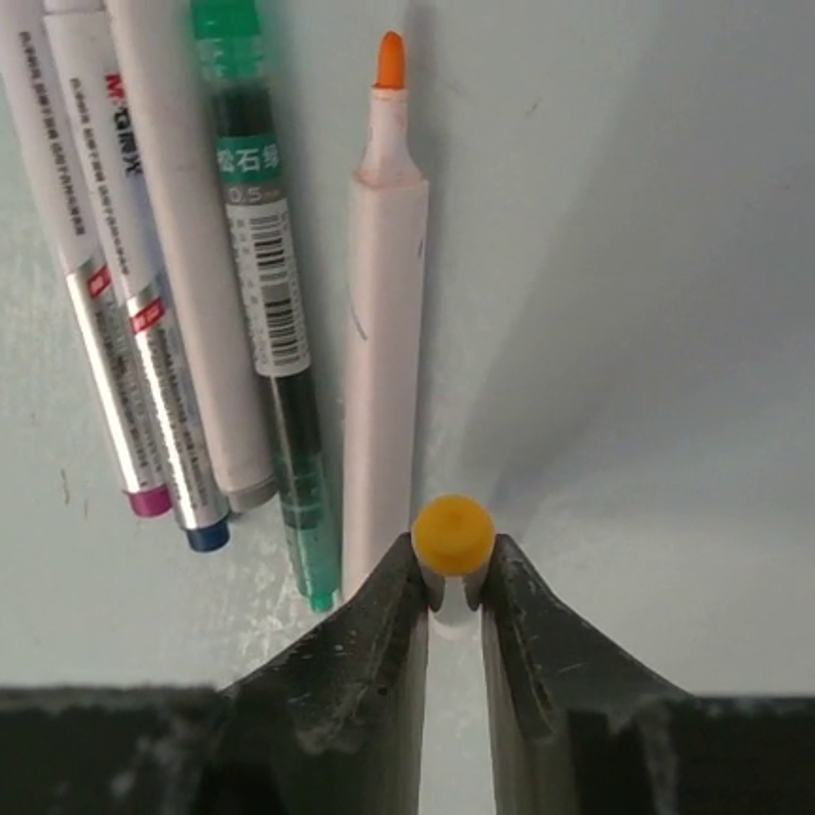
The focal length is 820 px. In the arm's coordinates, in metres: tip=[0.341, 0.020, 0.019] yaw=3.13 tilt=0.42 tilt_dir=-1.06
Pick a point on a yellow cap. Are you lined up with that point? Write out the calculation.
Yellow cap: at (451, 532)
Spot straight below the gripper: (466, 513)
Gap right in the picture ≈ 0.005 m
Gap up in the picture ≈ 0.017 m (measured in the arm's xy plane; from this camera angle, the point appears below the landing spot)
Picture right, in the arm's axes = (cos(yaw), sin(yaw)) = (cos(3.13), sin(3.13)) = (-1.000, 0.012)
Picture up, in the arm's axes = (-sin(yaw), cos(yaw)) = (-0.012, -1.000)
Move = gap right · picture right + gap up · picture up = 0.005 · (-1.000, 0.012) + 0.017 · (-0.012, -1.000) = (-0.005, -0.017) m
Goal = tip + move = (0.341, 0.020) + (-0.005, -0.017) = (0.336, 0.003) m
Length of the move = √((-0.005)² + (-0.017)²) = 0.018 m
Lined up (within 0.02 m)? 0.018 < 0.02, so yes
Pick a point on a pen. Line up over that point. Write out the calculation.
Pen: at (385, 183)
Spot straight below the gripper: (466, 513)
Gap right in the picture ≈ -0.010 m
Gap up in the picture ≈ 0.064 m
Picture right, in the arm's axes = (cos(yaw), sin(yaw)) = (cos(3.13), sin(3.13)) = (-1.000, 0.012)
Picture up, in the arm's axes = (-sin(yaw), cos(yaw)) = (-0.012, -1.000)
Move = gap right · picture right + gap up · picture up = -0.010 · (-1.000, 0.012) + 0.064 · (-0.012, -1.000) = (0.009, -0.064) m
Goal = tip + move = (0.341, 0.020) + (0.009, -0.064) = (0.350, -0.044) m
Length of the move = √(0.009² + (-0.064)²) = 0.065 m
Lined up to begin with (within 0.02 m)? 0.065 ≥ 0.02, so no
